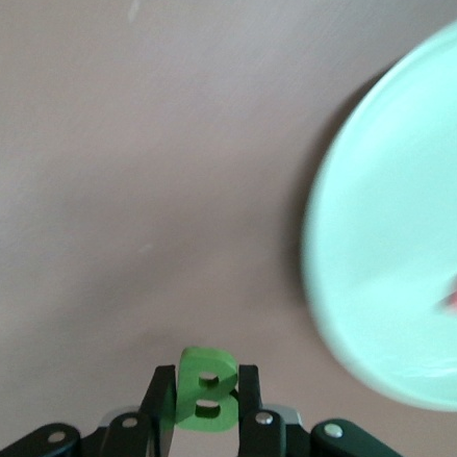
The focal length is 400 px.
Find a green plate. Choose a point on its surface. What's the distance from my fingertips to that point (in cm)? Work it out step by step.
Where the fingertips would meet: pixel (205, 386), depth ≈ 16.4 cm
Green plate: pixel (432, 254), depth ≈ 21.5 cm
Forward = object depth - fingertip depth = 21.5 - 16.4 = 5.1 cm
Right of the fingertips ≈ 11.8 cm
Down from the fingertips ≈ -5.2 cm
Distance = √(forward² + right² + down²) = √(5.1² + 11.8² + (-5.2)²) = 13.9 cm
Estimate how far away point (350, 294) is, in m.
0.21
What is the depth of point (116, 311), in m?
0.21
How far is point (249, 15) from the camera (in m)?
0.18
